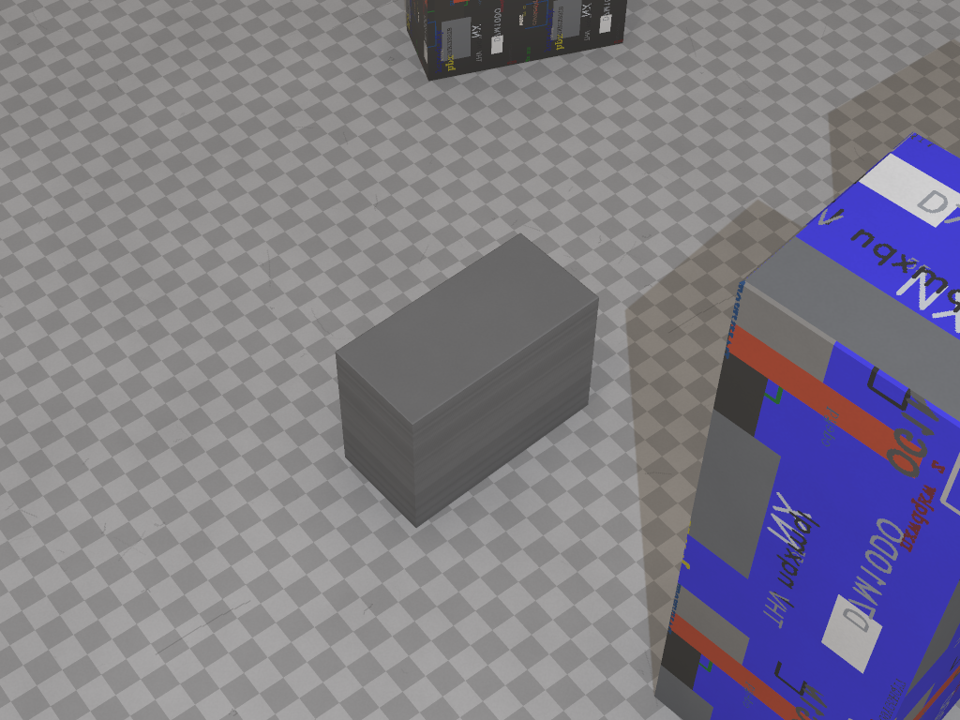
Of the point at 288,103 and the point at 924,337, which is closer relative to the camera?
the point at 924,337

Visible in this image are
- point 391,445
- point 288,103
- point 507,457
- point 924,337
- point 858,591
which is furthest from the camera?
point 288,103

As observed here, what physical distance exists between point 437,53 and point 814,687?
35.9 centimetres

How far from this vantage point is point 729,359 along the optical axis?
1.271 ft

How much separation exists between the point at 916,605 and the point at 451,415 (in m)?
0.19

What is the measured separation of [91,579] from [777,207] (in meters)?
0.32

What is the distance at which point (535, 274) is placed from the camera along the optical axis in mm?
560

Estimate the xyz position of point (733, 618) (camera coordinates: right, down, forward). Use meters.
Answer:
(0.073, 0.074, 0.459)

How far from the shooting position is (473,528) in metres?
0.57

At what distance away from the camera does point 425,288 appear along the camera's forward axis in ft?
2.09

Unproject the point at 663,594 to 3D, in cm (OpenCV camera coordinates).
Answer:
(6.3, 8.1, 55.1)

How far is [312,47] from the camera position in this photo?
73.0cm

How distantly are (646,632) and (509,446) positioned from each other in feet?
0.28

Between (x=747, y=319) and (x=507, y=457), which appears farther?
(x=507, y=457)

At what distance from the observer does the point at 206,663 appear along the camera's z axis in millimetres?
533

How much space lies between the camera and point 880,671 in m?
0.42

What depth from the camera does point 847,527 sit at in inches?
15.45

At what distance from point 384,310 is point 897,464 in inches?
11.83

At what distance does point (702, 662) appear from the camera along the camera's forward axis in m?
0.49

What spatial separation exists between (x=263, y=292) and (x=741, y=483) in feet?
0.90

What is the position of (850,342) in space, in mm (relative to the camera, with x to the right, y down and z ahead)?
(82, -4, 356)

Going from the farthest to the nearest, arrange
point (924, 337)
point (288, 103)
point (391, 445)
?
point (288, 103), point (391, 445), point (924, 337)

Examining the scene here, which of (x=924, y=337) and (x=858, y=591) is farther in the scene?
(x=858, y=591)
